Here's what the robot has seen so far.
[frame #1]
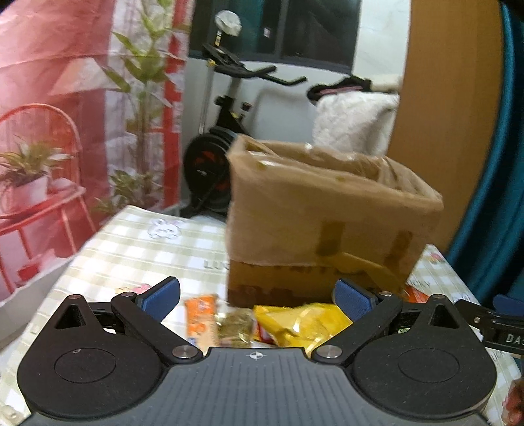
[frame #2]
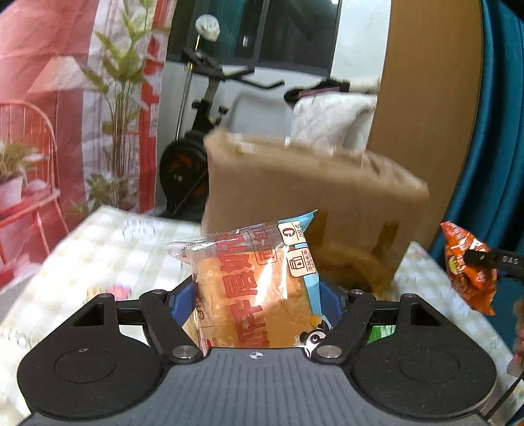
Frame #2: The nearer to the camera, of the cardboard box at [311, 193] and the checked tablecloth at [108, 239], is the cardboard box.
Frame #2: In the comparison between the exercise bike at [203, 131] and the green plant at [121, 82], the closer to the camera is the green plant.
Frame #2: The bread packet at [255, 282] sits 13 cm from the camera.
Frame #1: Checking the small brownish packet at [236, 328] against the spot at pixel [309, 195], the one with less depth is the spot at pixel [309, 195].
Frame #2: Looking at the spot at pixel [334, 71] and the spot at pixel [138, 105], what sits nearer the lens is the spot at pixel [138, 105].
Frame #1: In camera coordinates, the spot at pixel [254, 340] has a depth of 31 cm.
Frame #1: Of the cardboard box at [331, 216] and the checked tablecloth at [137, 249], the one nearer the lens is the cardboard box.
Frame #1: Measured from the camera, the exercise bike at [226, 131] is 123 cm away.
